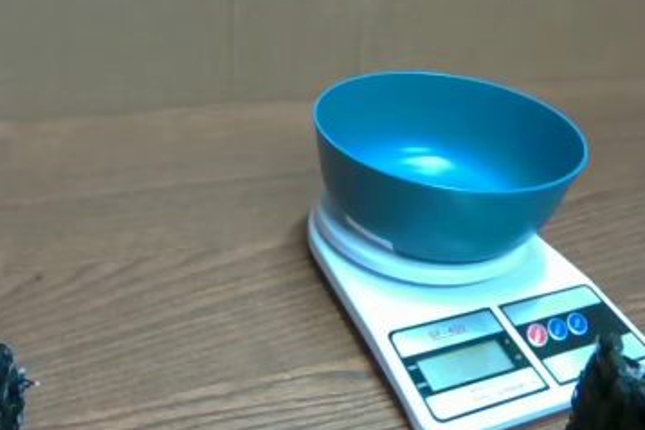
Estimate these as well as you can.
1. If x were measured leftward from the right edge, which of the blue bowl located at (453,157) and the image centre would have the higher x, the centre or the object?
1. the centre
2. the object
1.
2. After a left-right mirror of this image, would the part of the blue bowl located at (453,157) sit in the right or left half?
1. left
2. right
1.
